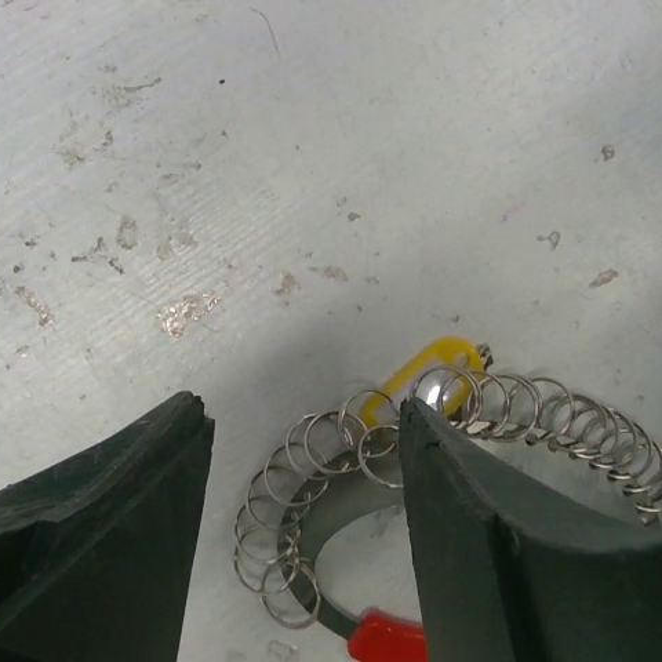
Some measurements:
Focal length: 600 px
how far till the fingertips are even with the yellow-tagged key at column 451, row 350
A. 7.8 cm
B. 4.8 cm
B.
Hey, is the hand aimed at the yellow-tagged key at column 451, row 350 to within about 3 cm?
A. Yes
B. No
B.
